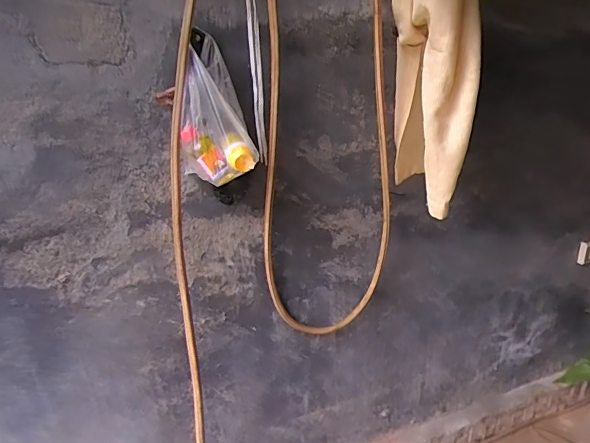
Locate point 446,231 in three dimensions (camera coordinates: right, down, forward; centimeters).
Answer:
(45.6, 3.0, 134.1)

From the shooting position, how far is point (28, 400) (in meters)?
1.05

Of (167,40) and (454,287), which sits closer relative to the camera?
(167,40)

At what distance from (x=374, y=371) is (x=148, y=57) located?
1.12 m

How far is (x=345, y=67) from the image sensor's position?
1037mm

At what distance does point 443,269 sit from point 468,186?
0.27 meters

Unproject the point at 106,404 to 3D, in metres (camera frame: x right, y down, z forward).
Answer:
(-0.483, 0.468, 1.136)

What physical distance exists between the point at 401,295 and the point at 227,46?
873 mm

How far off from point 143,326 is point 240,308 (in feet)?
0.80

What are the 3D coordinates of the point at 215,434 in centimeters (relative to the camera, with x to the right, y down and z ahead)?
(-22.6, 60.7, 126.9)

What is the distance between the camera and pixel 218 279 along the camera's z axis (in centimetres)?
111.3

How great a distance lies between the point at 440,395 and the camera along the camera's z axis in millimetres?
1587

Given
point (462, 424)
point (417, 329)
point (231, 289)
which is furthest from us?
point (462, 424)

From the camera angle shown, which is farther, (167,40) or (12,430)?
(12,430)

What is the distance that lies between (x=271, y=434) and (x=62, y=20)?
3.959 feet

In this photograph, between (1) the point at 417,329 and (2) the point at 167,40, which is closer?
(2) the point at 167,40

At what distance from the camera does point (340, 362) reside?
136.8cm

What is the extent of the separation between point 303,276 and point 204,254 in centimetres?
29.0

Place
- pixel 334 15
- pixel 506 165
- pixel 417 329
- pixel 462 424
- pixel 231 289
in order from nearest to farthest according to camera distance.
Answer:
pixel 334 15 → pixel 231 289 → pixel 506 165 → pixel 417 329 → pixel 462 424

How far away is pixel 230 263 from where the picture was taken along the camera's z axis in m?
1.11

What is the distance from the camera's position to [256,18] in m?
0.88

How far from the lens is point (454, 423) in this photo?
5.355ft

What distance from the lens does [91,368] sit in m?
1.08
